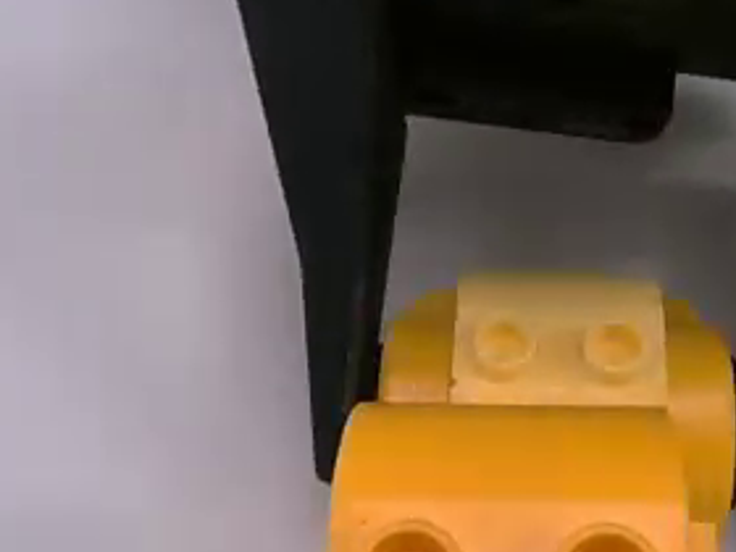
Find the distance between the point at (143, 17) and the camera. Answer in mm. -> 258 millimeters.
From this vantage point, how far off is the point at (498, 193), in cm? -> 21.7 centimeters.
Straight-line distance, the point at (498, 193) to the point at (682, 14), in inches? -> 3.0 inches.
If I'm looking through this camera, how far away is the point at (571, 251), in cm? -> 20.7 centimeters.
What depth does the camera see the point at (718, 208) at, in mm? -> 209 millimeters.
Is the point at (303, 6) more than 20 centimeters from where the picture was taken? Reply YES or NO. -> NO.
